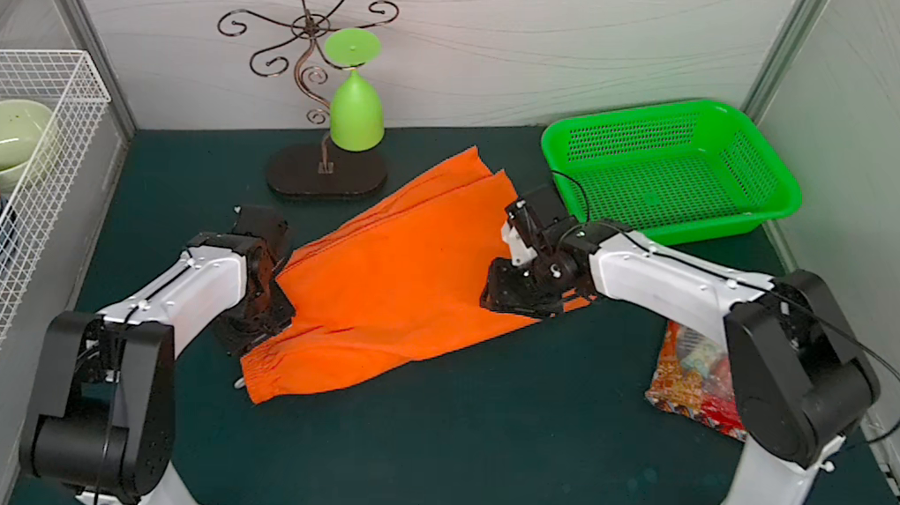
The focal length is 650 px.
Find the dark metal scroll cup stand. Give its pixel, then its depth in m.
(326, 170), 1.150 m
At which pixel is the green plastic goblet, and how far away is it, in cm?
(357, 122), 94.0 cm
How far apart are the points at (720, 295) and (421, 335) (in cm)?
47.8
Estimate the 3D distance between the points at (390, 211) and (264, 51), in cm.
34.3
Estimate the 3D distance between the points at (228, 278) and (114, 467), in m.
0.227
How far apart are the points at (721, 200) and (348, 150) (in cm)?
65.7
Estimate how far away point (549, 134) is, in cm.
110.4
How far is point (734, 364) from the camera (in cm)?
51.7
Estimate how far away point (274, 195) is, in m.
1.135
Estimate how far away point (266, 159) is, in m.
1.168
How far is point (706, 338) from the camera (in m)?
0.567
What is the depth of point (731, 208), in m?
1.114
